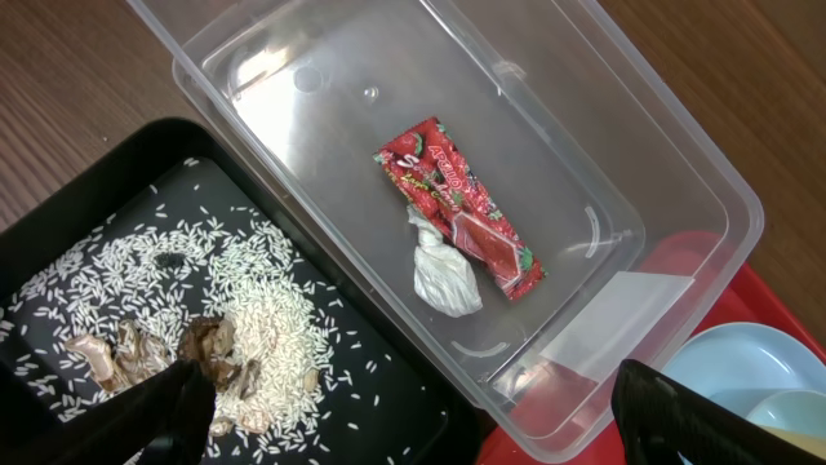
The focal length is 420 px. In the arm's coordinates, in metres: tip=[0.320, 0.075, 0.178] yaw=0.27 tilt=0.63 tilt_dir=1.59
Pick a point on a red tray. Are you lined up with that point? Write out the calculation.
Red tray: at (750, 302)
Where the gripper would land, going straight down: (361, 325)
Error right in the picture ~ 0.313 m
Error up in the picture ~ 0.017 m
Picture right, in the arm's axes = (cos(yaw), sin(yaw)) = (cos(0.27), sin(0.27)) = (0.964, 0.267)
Picture up, in the arm's axes = (-sin(yaw), cos(yaw)) = (-0.267, 0.964)
Move = error right * picture right + error up * picture up = 0.313 * (0.964, 0.267) + 0.017 * (-0.267, 0.964) = (0.297, 0.100) m
Target = tip + move = (0.320, 0.075) + (0.297, 0.100) = (0.617, 0.175) m
Length of the move = sqrt(0.297**2 + 0.100**2) = 0.313 m
Lined up (within 0.02 m)? 0.313 >= 0.02, so no
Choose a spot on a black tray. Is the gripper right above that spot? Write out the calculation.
Black tray: at (422, 419)
Where the gripper would land, going straight down: (361, 325)
Error right in the picture ~ 0.043 m
Error up in the picture ~ -0.062 m
Picture right, in the arm's axes = (cos(yaw), sin(yaw)) = (cos(0.27), sin(0.27)) = (0.964, 0.267)
Picture up, in the arm's axes = (-sin(yaw), cos(yaw)) = (-0.267, 0.964)
Move = error right * picture right + error up * picture up = 0.043 * (0.964, 0.267) + (-0.062) * (-0.267, 0.964) = (0.058, -0.048) m
Target = tip + move = (0.320, 0.075) + (0.058, -0.048) = (0.378, 0.027) m
Length of the move = sqrt(0.058**2 + (-0.048)**2) = 0.075 m
Lined up (within 0.02 m)? 0.075 >= 0.02, so no
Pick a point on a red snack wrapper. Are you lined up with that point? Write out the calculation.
Red snack wrapper: at (422, 162)
Where the gripper would land, going straight down: (361, 325)
Error right in the picture ~ 0.036 m
Error up in the picture ~ 0.108 m
Picture right, in the arm's axes = (cos(yaw), sin(yaw)) = (cos(0.27), sin(0.27)) = (0.964, 0.267)
Picture up, in the arm's axes = (-sin(yaw), cos(yaw)) = (-0.267, 0.964)
Move = error right * picture right + error up * picture up = 0.036 * (0.964, 0.267) + 0.108 * (-0.267, 0.964) = (0.006, 0.114) m
Target = tip + move = (0.320, 0.075) + (0.006, 0.114) = (0.326, 0.189) m
Length of the move = sqrt(0.006**2 + 0.114**2) = 0.114 m
Lined up (within 0.02 m)? 0.114 >= 0.02, so no
